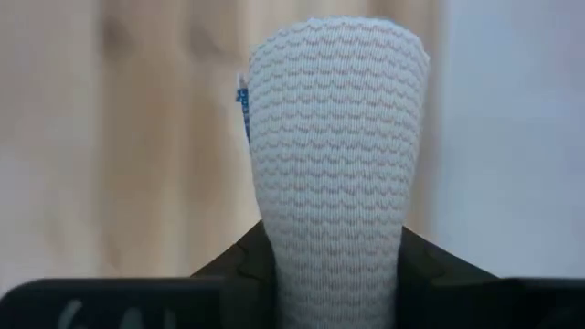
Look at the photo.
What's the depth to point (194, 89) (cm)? 18.5 cm.
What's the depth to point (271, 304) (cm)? 6.9 cm.
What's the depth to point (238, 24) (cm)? 19.1 cm.
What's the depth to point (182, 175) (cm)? 18.9 cm.
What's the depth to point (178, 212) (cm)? 19.1 cm.
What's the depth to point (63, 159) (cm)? 16.1 cm.
